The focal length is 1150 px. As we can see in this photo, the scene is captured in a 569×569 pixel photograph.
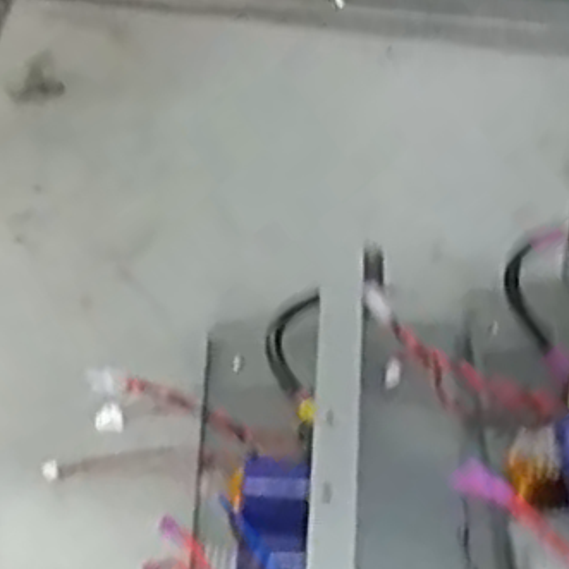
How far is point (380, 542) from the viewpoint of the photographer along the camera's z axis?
0.693m

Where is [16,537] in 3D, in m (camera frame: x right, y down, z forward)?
(-0.157, 0.148, 0.679)

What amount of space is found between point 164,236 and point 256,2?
202 mm

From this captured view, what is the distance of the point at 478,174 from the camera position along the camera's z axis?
0.793m

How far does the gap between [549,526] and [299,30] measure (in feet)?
1.368

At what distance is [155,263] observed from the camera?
0.786 m

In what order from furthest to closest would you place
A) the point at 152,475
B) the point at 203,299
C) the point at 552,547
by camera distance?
the point at 203,299 → the point at 152,475 → the point at 552,547

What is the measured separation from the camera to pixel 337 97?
82.7 cm

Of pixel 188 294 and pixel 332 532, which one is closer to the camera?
pixel 332 532

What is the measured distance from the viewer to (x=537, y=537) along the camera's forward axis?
61.6 cm

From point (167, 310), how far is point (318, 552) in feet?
0.996

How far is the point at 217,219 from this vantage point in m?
0.794

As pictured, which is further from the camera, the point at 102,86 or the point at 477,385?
the point at 102,86

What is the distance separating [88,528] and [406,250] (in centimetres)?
27.4

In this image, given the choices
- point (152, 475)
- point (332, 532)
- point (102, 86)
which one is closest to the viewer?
point (332, 532)

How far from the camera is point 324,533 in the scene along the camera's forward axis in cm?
49.1

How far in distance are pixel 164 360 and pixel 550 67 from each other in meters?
0.351

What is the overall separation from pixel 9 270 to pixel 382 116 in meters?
0.280

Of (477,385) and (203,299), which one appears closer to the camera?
(477,385)

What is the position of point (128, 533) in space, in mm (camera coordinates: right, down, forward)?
(-90, 144, 667)

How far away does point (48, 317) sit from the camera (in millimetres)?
758

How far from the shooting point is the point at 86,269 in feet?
2.576

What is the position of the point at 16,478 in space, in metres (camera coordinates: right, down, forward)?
(-0.161, 0.117, 0.698)
